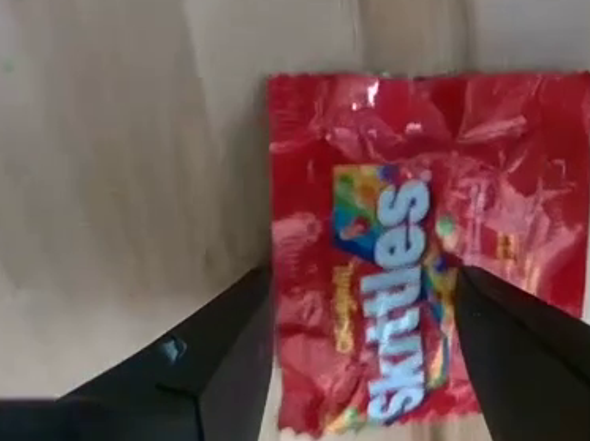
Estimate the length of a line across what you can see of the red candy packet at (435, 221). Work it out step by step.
Physical size ≈ 7.5 cm
Opposite edges: (435, 78), (437, 421)
Size in the image = √((437 − 435)² + (421 − 78)²) = 343 px
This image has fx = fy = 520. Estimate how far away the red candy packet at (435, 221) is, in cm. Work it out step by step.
Distance = focal length × physical size / size in the image = 520 × 7.5 / 343 = 11.4 cm
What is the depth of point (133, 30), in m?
0.09
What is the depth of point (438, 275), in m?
0.11
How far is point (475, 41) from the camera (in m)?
0.10
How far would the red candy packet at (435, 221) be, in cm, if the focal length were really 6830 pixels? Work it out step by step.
Distance = focal length × physical size / size in the image = 6830 × 7.5 / 343 = 149.3 cm
